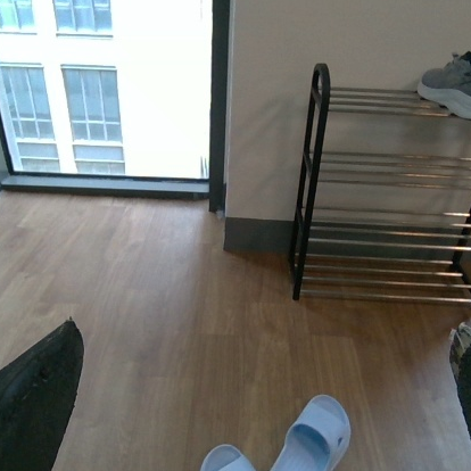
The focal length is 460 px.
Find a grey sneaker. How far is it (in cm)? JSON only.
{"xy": [468, 87], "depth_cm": 81.9}
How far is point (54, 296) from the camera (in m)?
1.127
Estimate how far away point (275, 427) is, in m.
0.813
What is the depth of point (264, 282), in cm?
115.4
